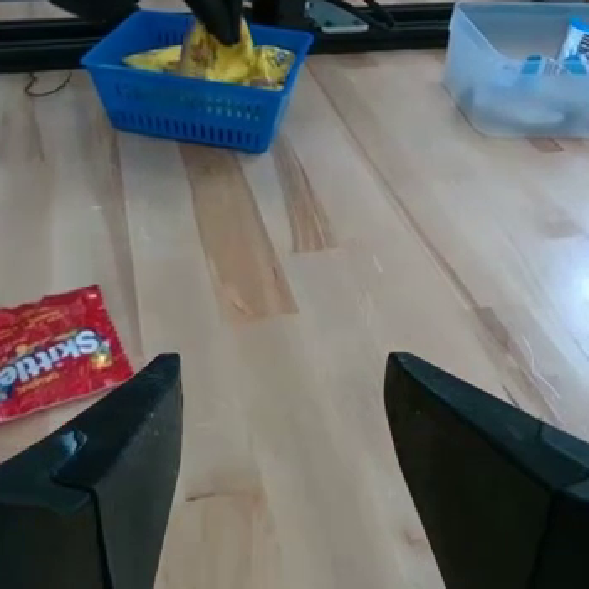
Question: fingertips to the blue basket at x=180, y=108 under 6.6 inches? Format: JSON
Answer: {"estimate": false}

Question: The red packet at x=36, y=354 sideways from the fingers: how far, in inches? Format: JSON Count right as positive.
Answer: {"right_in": -4.5}

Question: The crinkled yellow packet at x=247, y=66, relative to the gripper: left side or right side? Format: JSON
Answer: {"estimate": "left"}

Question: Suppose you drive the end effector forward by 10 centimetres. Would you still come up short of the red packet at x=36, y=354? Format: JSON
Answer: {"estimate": true}

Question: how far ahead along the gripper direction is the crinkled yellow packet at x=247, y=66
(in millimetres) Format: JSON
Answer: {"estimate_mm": 346}

